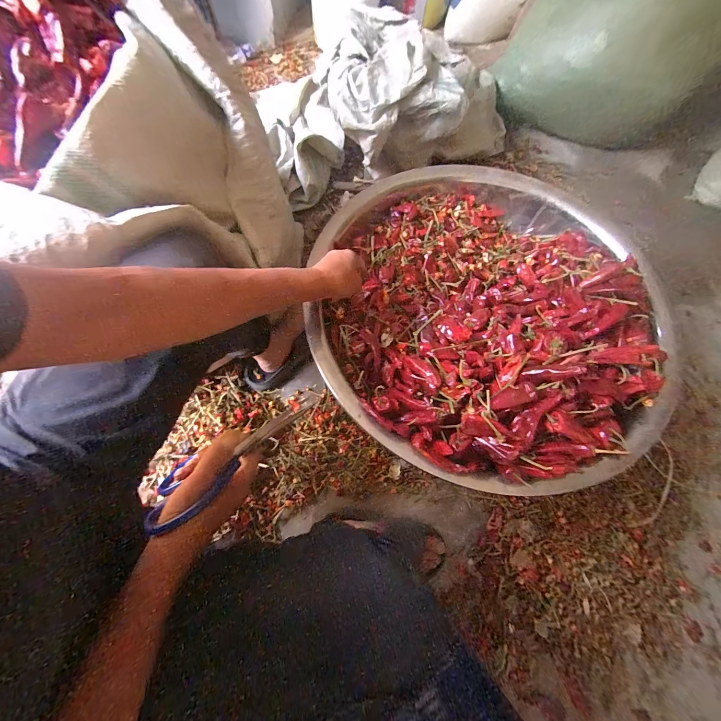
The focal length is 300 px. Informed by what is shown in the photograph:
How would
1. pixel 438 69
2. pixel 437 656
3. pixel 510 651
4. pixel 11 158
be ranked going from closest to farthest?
1. pixel 11 158
2. pixel 437 656
3. pixel 510 651
4. pixel 438 69

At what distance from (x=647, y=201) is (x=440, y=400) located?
135.8cm

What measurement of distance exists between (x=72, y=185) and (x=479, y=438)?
562mm

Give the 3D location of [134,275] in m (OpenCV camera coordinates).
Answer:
(-0.213, -0.080, 0.286)

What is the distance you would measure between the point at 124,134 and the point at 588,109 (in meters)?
1.43

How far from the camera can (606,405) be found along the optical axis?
0.44 m

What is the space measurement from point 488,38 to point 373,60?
105.9 cm

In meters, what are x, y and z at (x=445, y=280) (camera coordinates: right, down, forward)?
(0.181, -0.169, 0.644)

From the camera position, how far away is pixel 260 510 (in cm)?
68.4

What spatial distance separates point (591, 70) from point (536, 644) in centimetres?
160.4

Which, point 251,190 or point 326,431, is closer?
point 251,190

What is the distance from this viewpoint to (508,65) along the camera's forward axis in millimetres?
1123

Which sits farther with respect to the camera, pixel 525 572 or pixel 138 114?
pixel 525 572

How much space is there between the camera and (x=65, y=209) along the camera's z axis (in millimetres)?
310

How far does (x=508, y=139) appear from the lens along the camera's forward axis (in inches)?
46.23

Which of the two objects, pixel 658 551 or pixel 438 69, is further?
pixel 438 69

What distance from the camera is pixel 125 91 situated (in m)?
0.35

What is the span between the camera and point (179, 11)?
425 millimetres

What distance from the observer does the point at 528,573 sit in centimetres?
64.1

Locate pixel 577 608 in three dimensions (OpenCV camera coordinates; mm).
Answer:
(430, 493, 604)

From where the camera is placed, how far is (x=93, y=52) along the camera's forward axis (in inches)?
14.16

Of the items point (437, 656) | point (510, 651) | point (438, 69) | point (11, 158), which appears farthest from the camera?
point (438, 69)

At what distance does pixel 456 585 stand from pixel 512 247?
0.77 m
